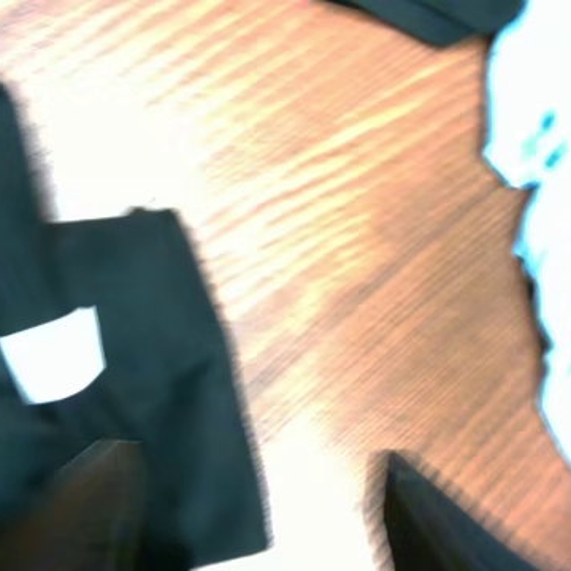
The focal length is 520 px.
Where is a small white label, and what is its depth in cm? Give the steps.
Position in the image: (54, 356)
Edge pixels: (13, 375), (100, 342)
Apparent size = √((100 - 13)² + (375 - 342)²) = 93 px
Real size ≈ 3.1 cm
Depth = focal length × real size / apparent size = 520 × 3.1 / 93 = 17.3 cm
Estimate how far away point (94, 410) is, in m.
0.188
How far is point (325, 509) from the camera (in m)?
0.251
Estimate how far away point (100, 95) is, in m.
0.231
